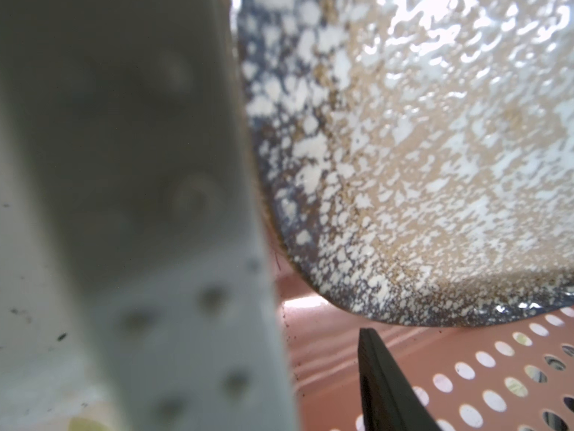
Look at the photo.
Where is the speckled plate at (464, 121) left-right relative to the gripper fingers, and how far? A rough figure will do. 5 centimeters to the right.
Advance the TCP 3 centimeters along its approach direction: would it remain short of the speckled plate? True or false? False.
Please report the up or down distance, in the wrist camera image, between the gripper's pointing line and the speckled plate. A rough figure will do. 7 centimeters up.
